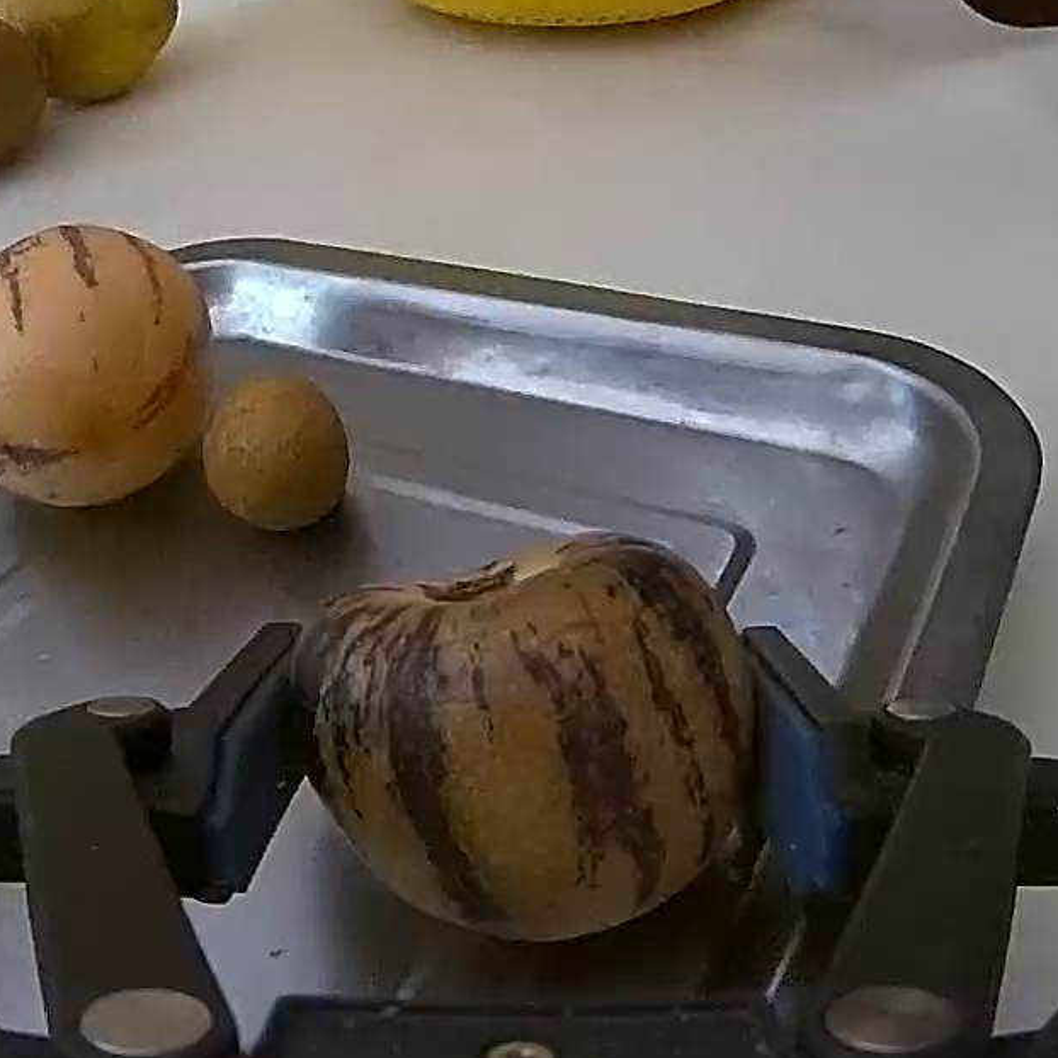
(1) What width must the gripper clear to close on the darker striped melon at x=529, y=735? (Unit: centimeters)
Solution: I'd estimate 4.2 centimeters.
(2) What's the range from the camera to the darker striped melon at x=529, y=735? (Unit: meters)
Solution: Its depth is about 0.109 meters.
